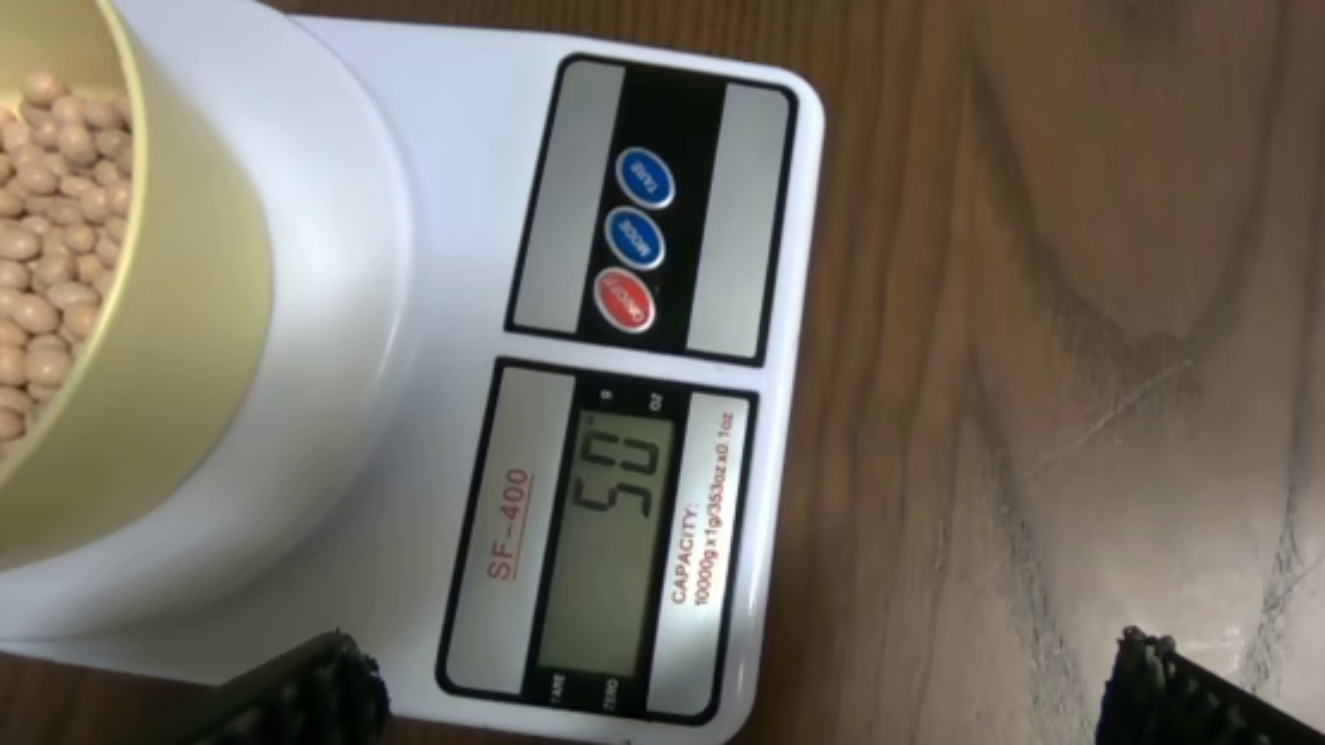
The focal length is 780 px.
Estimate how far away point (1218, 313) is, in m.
0.177
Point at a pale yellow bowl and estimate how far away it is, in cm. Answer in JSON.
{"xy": [139, 414], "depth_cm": 11.5}
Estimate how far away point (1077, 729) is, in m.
0.161
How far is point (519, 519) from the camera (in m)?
0.157
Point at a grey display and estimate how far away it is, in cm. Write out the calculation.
Location: (624, 450)
Opposite edges: (585, 672), (628, 417)
Span in pixels = √((628 - 585)² + (672 - 417)²) = 259 px
True span ≈ 5.1 cm
Distance from the camera = focal length × true span / span in pixels = 780 × 5.1 / 259 = 15.4 cm
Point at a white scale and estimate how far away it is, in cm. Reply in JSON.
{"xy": [481, 495], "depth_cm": 15.8}
